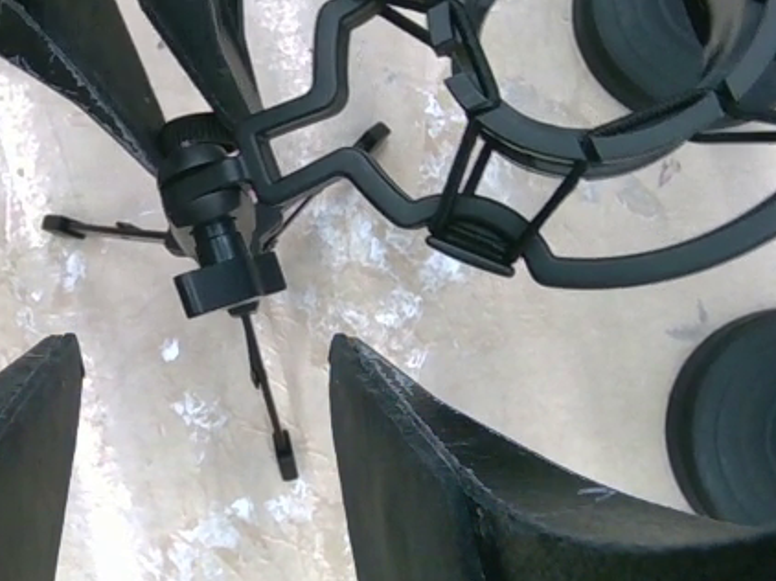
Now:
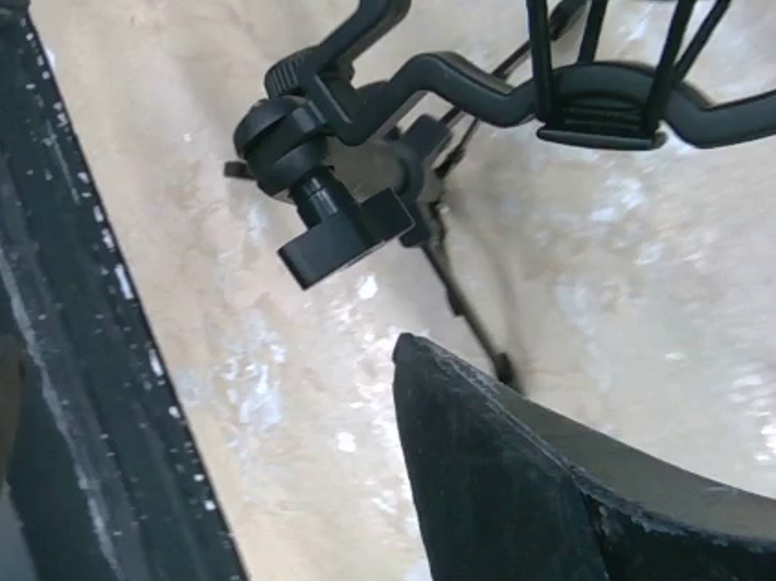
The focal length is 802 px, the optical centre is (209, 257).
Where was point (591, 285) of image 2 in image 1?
hidden
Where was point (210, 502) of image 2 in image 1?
out of view
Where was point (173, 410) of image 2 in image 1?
out of view
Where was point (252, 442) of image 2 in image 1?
hidden
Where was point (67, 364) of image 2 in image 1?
out of view
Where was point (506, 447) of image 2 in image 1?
on the gripper
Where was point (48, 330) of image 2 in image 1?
out of view
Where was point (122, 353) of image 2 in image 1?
out of view
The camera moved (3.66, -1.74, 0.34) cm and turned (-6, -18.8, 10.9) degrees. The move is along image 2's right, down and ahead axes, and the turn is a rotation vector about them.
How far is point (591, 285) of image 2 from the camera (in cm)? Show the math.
Match in image 1: hidden, so can't triangulate
Depth by eye ≈ 31.6 cm
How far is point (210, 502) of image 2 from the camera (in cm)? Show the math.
Match in image 1: out of view, so can't triangulate
Depth by eye ≈ 38.3 cm
